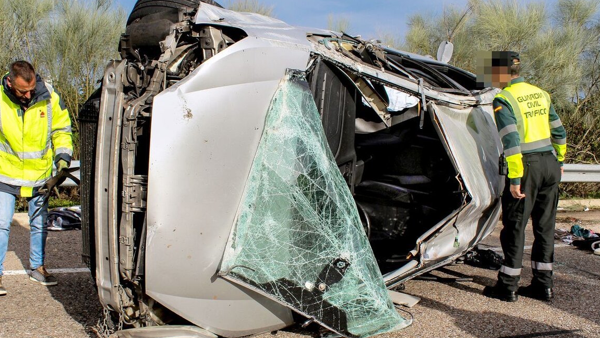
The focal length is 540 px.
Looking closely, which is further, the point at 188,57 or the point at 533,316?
the point at 533,316

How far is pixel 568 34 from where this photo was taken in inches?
435

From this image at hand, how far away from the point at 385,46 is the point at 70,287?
3076 mm

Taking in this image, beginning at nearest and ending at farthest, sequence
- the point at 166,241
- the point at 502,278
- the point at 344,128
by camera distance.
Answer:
the point at 166,241
the point at 344,128
the point at 502,278

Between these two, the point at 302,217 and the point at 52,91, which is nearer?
the point at 302,217

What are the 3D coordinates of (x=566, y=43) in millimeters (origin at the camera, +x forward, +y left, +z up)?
(11003, -5431, 2564)

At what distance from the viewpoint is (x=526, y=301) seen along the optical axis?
161 inches

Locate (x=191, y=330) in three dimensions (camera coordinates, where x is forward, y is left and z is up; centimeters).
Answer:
(273, 54, -81)

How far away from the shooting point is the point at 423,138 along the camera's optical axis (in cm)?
439

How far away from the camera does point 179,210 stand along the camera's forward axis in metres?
2.64

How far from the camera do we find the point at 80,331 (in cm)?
326

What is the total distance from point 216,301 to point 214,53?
4.26 ft

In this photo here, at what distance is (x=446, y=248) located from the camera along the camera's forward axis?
12.4ft

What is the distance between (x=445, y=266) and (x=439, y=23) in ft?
28.2

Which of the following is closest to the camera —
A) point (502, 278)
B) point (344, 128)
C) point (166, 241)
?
point (166, 241)

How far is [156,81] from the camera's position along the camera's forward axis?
2824mm

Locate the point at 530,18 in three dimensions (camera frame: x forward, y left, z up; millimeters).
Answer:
(11039, -4710, 3083)

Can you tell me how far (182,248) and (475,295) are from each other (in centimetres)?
252

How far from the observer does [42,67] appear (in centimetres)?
863

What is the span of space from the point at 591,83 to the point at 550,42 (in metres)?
1.49

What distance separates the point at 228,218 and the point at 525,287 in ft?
8.95

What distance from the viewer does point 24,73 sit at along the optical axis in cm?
394

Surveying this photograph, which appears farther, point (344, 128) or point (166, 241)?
point (344, 128)
